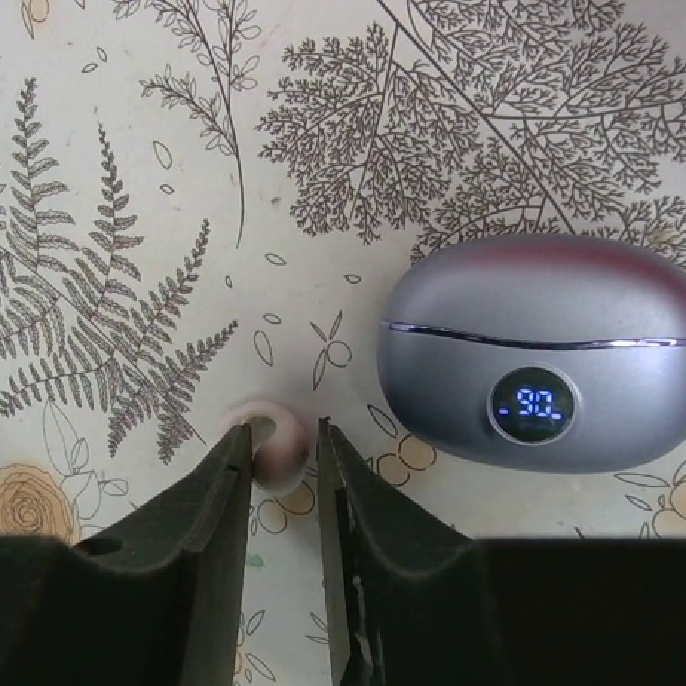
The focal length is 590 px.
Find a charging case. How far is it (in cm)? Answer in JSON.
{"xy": [538, 352], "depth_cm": 10.7}
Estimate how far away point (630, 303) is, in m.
0.102
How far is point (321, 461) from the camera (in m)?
0.115
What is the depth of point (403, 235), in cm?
14.0
